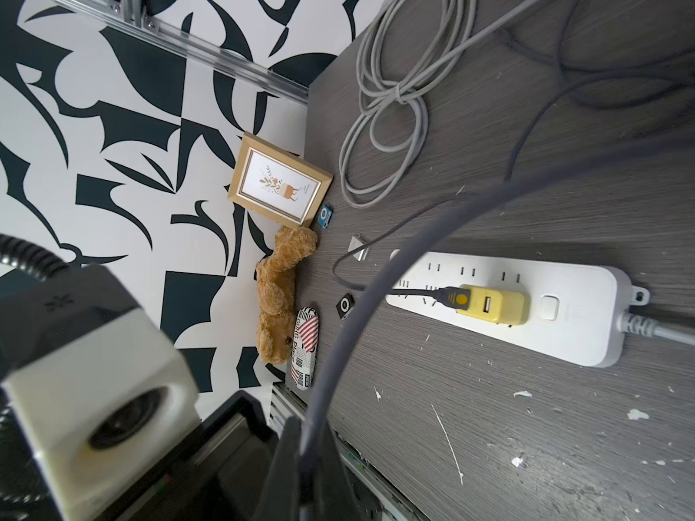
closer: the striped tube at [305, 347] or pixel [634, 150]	pixel [634, 150]
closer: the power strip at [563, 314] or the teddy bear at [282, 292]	the power strip
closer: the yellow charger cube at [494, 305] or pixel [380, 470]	the yellow charger cube at [494, 305]
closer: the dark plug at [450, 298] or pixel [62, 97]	the dark plug at [450, 298]
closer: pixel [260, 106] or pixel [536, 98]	pixel [536, 98]
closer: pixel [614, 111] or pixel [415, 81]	pixel [614, 111]
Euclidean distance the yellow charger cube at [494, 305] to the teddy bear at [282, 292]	43.1cm
